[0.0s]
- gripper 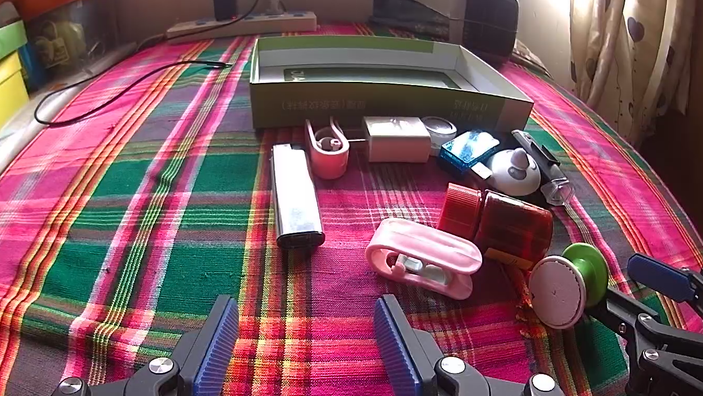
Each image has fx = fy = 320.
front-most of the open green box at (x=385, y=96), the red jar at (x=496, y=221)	the red jar
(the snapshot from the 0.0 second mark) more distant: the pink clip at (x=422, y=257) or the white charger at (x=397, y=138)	the white charger
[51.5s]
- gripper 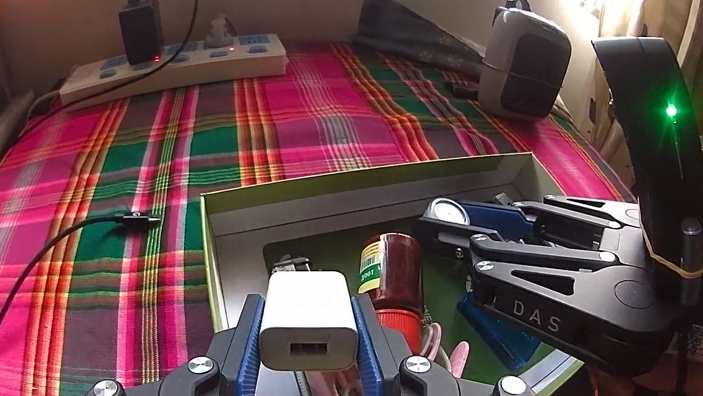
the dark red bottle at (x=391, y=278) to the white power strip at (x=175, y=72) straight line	286 millimeters
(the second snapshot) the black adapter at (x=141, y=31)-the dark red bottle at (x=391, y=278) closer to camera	the dark red bottle
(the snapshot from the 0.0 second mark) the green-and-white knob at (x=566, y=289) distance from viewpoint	100 millimeters
